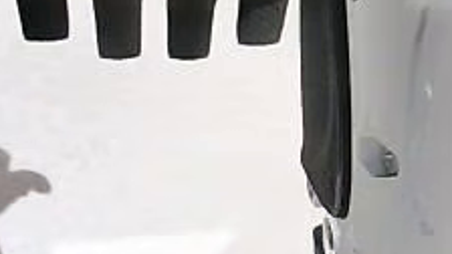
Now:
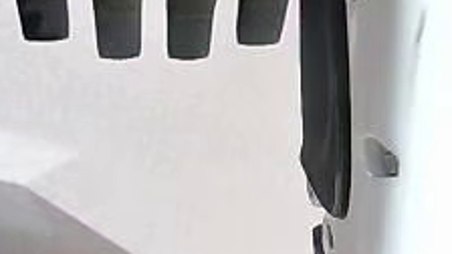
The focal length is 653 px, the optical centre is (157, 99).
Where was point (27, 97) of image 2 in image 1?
[173, 196]
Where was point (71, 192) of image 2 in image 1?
out of view
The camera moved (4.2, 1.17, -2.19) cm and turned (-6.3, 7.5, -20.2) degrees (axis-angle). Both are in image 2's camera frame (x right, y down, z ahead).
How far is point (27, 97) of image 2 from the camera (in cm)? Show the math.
In image 1: (173, 196)
Lens distortion: small
Without the rotation = (173, 196) rotated by (6.3, -7.5, 20.2) degrees = (67, 110)
Parallax in x = 67 - 27 = 40 px
Pixels from centre = 67 - 157 = -90 px
Depth = (focal length · move right - pixels from centre · move ahead) / parallax = (653 · 4.2 - (-90) · (-2.19)) / 40 = (2742.6 - 197.1) / 40 = 2545.5 / 40 = 63.6 cm
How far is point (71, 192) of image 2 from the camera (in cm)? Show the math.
In image 1: out of view, so can't triangulate
Depth by eye ≈ 65.5 cm
